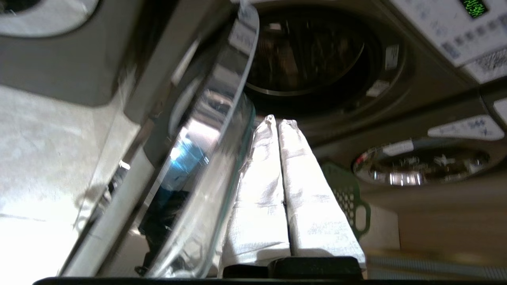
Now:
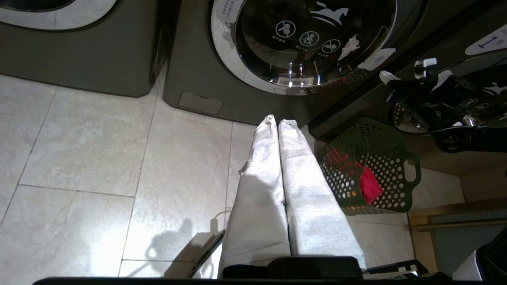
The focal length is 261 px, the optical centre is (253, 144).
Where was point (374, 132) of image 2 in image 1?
[335, 175]
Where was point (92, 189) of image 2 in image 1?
[21, 213]
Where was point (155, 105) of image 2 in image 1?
[114, 119]
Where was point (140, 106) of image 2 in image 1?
[95, 117]
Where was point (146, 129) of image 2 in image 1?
[99, 145]
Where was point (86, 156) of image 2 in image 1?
[18, 173]
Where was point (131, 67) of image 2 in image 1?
[90, 84]
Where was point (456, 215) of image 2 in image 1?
[392, 259]
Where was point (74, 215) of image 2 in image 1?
out of view
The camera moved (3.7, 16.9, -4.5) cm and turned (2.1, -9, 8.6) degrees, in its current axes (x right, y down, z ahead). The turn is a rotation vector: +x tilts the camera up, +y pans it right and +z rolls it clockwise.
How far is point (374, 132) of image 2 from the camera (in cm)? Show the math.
In image 1: (335, 175)
Lens distortion: small
With the camera's turn undone = (335, 175) rotated by (-2.1, 9, -8.6) degrees = (388, 170)
Parallax in y = 170 - 132 = 38 px
Pixels from centre = 170 - 144 = 26 px
Depth = (focal length * move down - pixels from centre * move ahead) / parallax = (261 * 16.9 - 26 * (-4.5)) / 38 = (4410.9 - (-117)) / 38 = 4527.9 / 38 = 119.2 cm
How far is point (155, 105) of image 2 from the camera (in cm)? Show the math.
In image 1: (114, 119)
Lens distortion: small
With the camera's turn undone = (114, 119) rotated by (-2.1, 9, -8.6) degrees = (162, 147)
Parallax in y = 147 - 105 = 42 px
Pixels from centre = 147 - 144 = 3 px
Depth = (focal length * move down - pixels from centre * move ahead) / parallax = (261 * 16.9 - 3 * (-4.5)) / 42 = (4410.9 - (-13.5)) / 42 = 4424.4 / 42 = 105.3 cm
